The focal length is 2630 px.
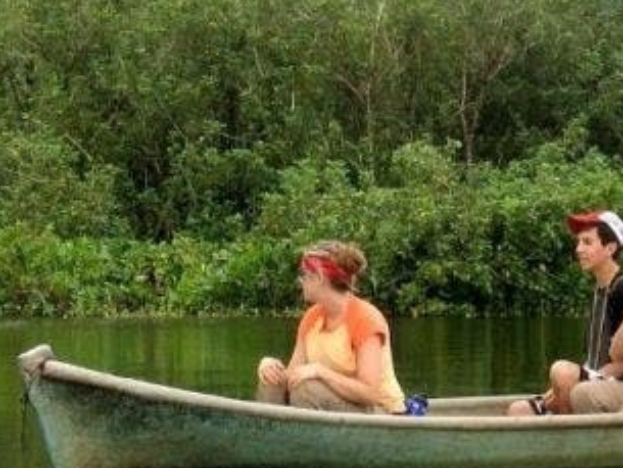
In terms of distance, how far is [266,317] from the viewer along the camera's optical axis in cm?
2830

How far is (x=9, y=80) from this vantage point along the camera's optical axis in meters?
35.0

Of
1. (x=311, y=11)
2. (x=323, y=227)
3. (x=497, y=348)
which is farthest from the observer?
(x=311, y=11)

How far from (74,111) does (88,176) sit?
7.81 ft

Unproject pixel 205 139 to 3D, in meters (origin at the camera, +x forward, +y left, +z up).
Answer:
(33.79, 1.35, 1.20)

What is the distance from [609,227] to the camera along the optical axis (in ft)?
42.9

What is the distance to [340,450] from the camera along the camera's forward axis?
1289 centimetres

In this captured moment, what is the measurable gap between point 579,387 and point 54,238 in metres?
16.7

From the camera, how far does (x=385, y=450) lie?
508 inches

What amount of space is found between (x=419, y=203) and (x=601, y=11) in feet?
25.7

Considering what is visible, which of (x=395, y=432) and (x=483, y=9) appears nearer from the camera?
(x=395, y=432)

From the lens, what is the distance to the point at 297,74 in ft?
112

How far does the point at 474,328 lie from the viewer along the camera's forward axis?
26401 mm

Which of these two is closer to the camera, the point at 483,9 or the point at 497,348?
the point at 497,348

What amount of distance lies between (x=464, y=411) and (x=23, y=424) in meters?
2.92

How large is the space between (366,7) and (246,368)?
14.1m

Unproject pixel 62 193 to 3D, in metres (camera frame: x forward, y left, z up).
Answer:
(31.43, 2.95, 0.49)

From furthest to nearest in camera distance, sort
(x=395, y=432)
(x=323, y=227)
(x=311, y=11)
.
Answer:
(x=311, y=11), (x=323, y=227), (x=395, y=432)

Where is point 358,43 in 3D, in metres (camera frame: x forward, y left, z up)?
(33.67, -0.60, 2.43)

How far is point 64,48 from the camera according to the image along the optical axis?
114 ft

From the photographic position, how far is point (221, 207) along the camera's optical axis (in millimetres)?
33374

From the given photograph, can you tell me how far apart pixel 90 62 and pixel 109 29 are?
52 centimetres

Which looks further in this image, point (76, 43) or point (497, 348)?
point (76, 43)
